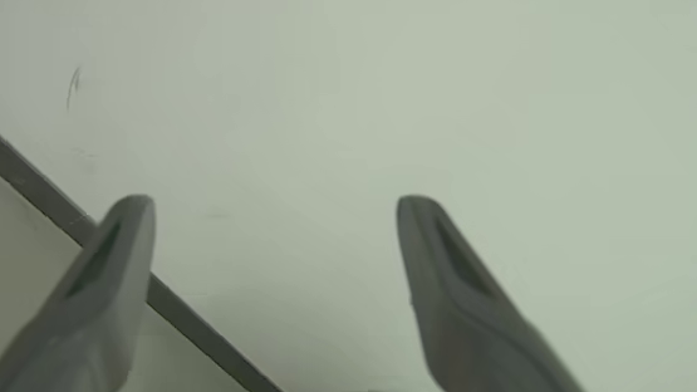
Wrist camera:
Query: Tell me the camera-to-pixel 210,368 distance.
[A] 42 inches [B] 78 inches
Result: A
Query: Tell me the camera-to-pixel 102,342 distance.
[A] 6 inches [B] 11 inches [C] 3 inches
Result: C
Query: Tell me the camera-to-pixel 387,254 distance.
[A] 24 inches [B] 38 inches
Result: B
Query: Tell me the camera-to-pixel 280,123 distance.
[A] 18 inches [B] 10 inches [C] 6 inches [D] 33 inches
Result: D
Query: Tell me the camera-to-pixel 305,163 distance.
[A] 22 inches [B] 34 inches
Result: B
